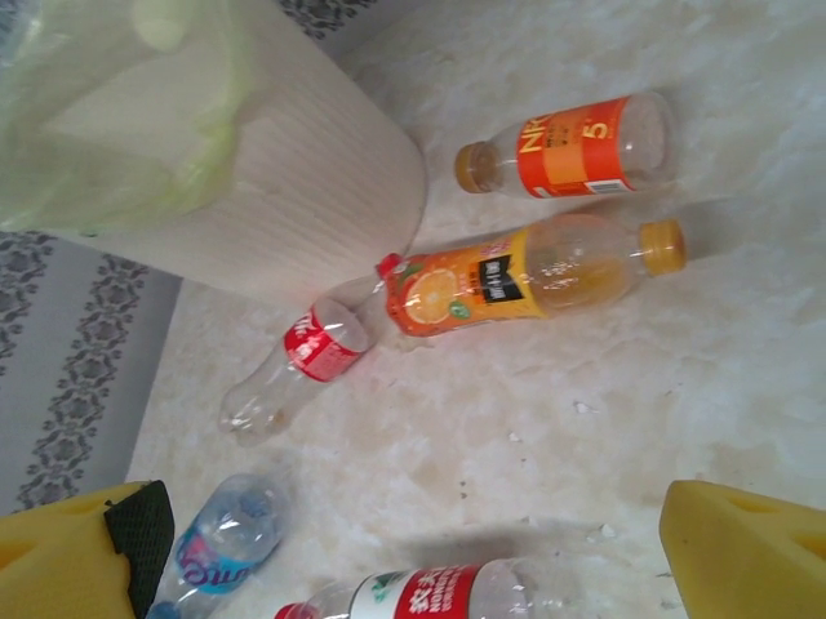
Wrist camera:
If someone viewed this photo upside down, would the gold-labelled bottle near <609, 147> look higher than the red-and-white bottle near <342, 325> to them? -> no
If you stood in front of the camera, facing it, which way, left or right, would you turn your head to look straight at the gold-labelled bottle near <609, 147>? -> left
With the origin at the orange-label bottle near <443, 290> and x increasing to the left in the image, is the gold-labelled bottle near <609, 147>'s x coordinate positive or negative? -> negative
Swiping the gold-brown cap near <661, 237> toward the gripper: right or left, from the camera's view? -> left
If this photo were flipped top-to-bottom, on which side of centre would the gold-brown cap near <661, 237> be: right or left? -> right
